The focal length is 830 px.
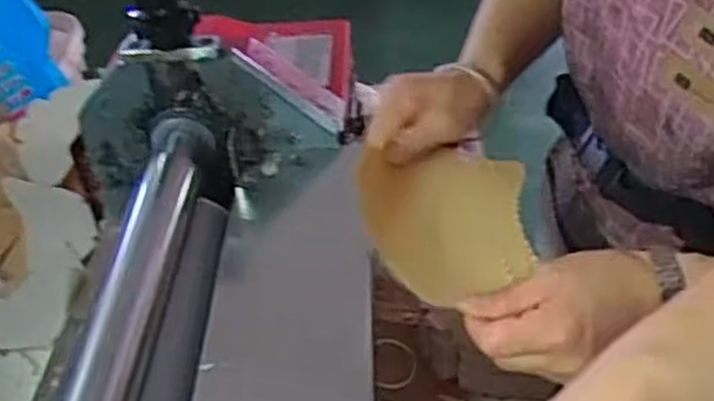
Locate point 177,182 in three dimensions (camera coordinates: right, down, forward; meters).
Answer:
(-0.124, -0.013, 0.580)

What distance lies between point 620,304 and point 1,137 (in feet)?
2.357

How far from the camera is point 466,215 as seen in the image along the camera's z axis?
0.506m

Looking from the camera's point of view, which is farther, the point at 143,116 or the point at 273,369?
the point at 273,369

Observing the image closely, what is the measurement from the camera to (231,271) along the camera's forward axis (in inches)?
28.34

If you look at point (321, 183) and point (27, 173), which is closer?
point (321, 183)

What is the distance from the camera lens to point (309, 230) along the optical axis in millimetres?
705

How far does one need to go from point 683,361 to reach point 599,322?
0.464 ft

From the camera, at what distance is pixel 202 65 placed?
602mm

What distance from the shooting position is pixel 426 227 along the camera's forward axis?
0.484 m

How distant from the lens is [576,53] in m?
0.589

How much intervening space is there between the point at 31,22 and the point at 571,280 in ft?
2.325

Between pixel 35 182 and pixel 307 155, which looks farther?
pixel 35 182

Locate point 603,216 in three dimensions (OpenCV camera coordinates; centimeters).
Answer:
(18.0, 1.2, 59.7)

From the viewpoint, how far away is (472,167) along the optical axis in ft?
1.795

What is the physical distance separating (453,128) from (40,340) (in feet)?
1.293

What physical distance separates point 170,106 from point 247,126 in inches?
2.31

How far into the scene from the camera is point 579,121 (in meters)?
0.664

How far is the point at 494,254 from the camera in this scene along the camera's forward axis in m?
0.480

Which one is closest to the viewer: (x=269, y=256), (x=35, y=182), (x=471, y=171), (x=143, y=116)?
(x=471, y=171)

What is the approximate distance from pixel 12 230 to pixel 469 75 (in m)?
0.485

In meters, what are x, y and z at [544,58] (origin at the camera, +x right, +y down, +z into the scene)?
(0.161, -0.122, 0.701)

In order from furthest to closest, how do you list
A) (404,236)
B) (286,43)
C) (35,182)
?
(35,182) → (286,43) → (404,236)
